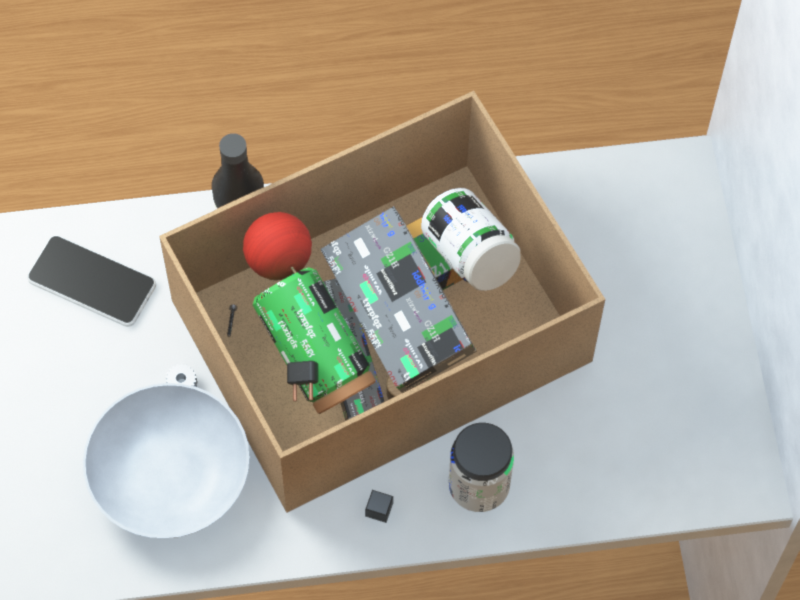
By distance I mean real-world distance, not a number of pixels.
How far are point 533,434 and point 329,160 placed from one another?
392 millimetres

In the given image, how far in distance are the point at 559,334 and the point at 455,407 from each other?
0.145m

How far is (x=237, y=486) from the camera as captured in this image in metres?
2.539

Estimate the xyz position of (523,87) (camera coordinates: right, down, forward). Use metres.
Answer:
(0.199, -0.343, 3.654)

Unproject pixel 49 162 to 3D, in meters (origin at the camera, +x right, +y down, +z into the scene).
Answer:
(-0.555, -0.218, 3.589)

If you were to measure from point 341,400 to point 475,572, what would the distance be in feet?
2.857

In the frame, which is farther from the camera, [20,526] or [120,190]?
[120,190]

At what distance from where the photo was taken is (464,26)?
145.77 inches

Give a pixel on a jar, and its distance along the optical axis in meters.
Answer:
[481,467], 2.468 meters

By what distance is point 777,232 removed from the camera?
2.479 m

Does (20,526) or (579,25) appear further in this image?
(579,25)

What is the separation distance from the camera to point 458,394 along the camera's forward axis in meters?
2.512

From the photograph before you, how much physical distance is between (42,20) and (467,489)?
152.3 centimetres

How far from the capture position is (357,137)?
11.852ft

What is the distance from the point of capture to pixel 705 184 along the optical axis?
2745mm

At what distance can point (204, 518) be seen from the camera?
2.536 metres

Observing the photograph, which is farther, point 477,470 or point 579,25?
point 579,25

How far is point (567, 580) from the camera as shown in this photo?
3.299m
